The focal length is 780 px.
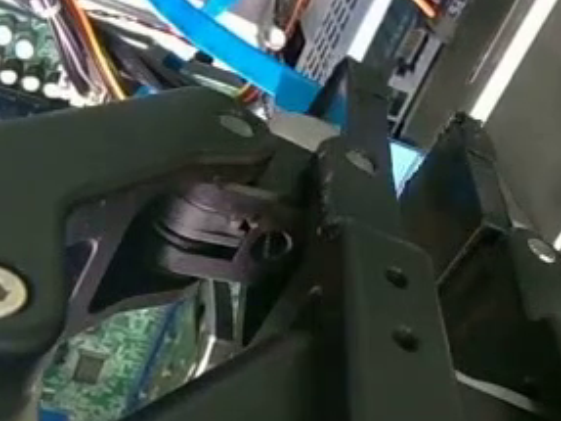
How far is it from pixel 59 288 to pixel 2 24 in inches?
11.08

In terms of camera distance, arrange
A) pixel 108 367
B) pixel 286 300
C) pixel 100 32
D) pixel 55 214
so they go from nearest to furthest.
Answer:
pixel 55 214 < pixel 286 300 < pixel 100 32 < pixel 108 367

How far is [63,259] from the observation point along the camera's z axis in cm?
7.7

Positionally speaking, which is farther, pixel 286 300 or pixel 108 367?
pixel 108 367

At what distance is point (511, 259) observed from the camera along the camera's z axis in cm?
11.4

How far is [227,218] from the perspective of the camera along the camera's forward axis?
10.8 cm

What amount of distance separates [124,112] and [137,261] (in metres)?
0.02

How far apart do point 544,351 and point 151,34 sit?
233mm

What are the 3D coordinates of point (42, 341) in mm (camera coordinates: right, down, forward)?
(-20, 11, 69)

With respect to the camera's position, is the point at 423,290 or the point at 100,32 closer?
the point at 423,290

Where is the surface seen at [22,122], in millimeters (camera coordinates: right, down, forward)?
(-29, -10, 91)

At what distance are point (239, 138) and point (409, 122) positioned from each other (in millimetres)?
117

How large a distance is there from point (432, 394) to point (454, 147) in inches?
3.05

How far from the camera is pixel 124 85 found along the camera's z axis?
0.30 m

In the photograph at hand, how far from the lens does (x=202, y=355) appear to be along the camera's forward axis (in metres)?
0.35

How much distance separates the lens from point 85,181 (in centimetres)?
8.8

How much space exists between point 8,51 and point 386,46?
19.3 centimetres

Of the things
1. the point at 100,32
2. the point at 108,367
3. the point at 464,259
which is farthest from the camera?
the point at 108,367

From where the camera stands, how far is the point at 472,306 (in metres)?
0.12

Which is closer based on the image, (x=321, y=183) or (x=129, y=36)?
(x=321, y=183)

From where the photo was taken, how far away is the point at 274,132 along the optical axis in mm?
118

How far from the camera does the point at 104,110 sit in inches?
3.98

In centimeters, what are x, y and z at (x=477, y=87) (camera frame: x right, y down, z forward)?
(5.5, -3.5, 21.2)
